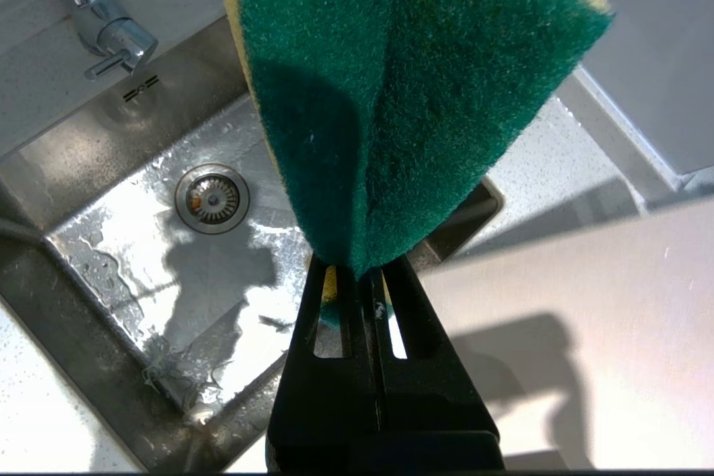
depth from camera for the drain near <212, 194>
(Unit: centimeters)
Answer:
Its depth is about 71.3 centimeters.
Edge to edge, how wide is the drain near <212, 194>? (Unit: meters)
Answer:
Somewhere near 0.118 meters.
